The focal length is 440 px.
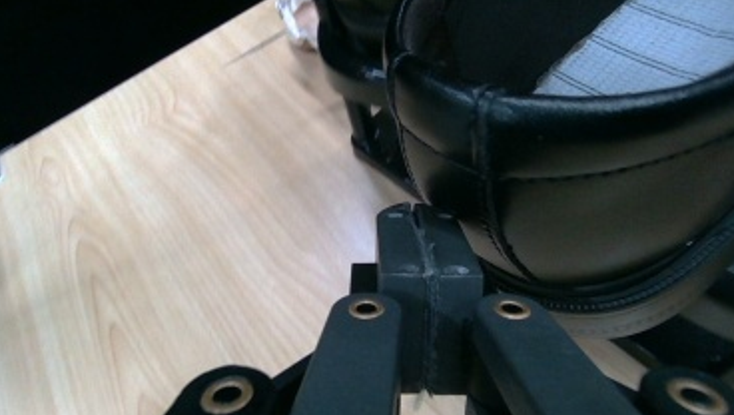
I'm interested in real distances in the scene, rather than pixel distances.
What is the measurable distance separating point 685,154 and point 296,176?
27.9cm

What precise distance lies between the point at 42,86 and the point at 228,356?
1.607ft

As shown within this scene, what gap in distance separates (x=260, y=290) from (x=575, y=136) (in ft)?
0.794

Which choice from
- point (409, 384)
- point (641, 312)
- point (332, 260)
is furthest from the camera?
point (332, 260)

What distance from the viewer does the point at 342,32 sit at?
0.722ft

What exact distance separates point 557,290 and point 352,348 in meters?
0.072

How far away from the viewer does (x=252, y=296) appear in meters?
0.277

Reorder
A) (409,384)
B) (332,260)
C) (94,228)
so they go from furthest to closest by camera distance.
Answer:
(94,228) → (332,260) → (409,384)

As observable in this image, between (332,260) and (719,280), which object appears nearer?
(719,280)

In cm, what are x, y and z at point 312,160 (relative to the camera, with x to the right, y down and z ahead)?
(-4.2, -3.6, 33.4)

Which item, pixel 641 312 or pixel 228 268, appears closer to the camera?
pixel 641 312

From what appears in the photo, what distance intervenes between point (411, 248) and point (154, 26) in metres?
0.689

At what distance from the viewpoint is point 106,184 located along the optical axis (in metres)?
0.368

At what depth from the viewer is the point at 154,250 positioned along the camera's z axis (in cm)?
31.6

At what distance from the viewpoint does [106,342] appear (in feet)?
0.920

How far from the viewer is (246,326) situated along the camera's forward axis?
0.266 m

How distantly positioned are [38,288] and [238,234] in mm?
154

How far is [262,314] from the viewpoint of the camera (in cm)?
26.8

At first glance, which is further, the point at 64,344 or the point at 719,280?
the point at 64,344

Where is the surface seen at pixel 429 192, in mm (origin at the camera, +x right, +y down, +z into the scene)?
(16, -4, 112)

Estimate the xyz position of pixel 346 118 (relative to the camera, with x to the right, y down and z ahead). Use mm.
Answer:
(-17, -72, 353)

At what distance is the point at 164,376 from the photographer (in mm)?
259

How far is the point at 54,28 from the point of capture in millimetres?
581
